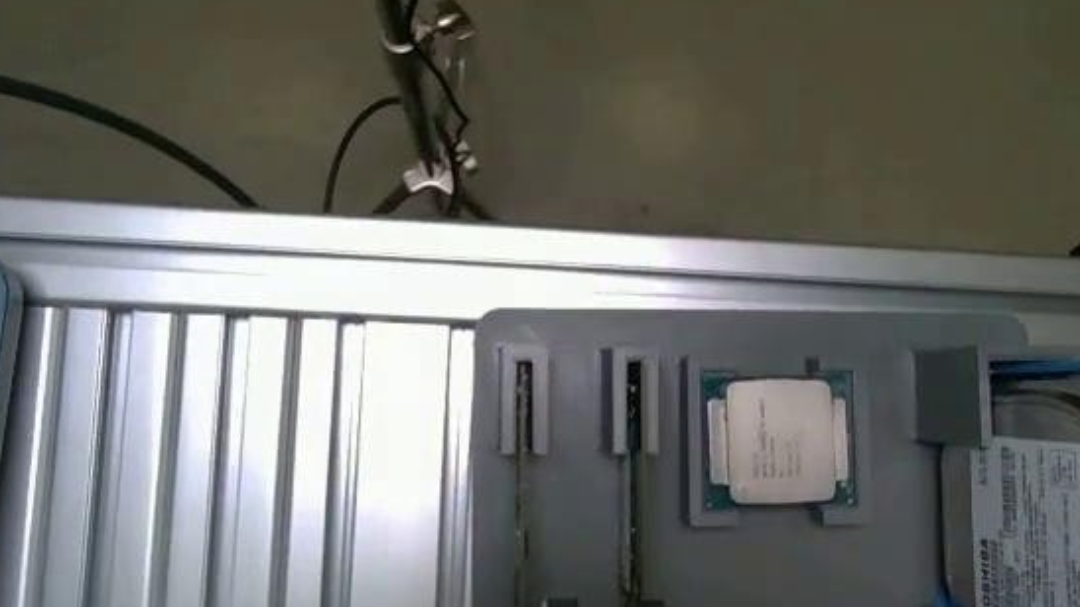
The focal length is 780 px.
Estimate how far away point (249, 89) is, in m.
1.134
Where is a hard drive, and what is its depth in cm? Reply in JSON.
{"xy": [1079, 550], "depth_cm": 21.3}
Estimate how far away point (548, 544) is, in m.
0.266
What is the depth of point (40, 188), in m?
1.089
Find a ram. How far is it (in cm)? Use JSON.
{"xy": [629, 511], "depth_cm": 26.4}
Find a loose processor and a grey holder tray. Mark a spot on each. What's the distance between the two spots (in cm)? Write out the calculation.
Loose processor: pixel (777, 444), depth ~ 26.3 cm
Grey holder tray: pixel (862, 582), depth ~ 27.5 cm
Difference in the image plane ~ 6.1 cm
Depth difference = 27.5 - 26.3 = 1.2 cm
Total distance = sqrt(difference in the image plane**2 + depth difference**2) = sqrt(6.1**2 + 1.2**2) = 6.2 cm
